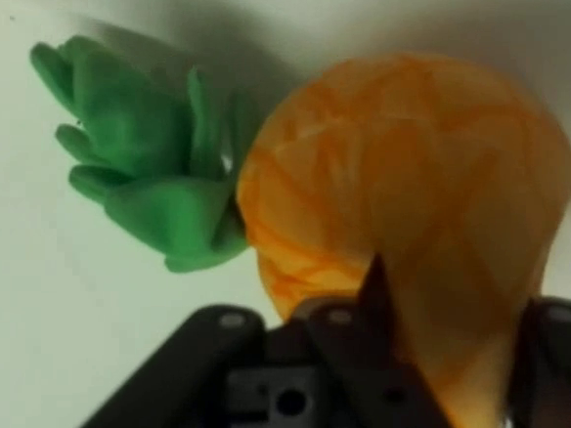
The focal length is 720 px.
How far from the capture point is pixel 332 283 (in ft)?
0.491

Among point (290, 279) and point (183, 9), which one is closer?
point (290, 279)

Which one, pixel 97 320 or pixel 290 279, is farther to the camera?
pixel 97 320

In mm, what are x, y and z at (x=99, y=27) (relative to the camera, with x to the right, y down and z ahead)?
(-57, -57, 218)

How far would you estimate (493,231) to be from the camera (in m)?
0.135

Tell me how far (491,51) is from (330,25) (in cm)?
4.2

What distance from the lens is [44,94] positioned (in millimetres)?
241

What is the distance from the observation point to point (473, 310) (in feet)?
0.428

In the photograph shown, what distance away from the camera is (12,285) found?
1.010ft

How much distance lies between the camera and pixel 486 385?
12.9cm

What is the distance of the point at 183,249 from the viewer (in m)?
0.185

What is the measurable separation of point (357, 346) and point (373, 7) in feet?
0.329

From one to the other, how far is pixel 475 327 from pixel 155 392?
5.8 centimetres

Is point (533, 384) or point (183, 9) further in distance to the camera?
point (183, 9)

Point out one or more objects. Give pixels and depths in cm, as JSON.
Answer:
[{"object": "pineapple", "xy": [389, 170], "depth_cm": 14.1}]

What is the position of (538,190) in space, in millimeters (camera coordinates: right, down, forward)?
(50, -5, 141)

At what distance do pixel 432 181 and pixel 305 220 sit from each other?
0.090 ft

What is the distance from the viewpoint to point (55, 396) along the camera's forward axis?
34.3cm
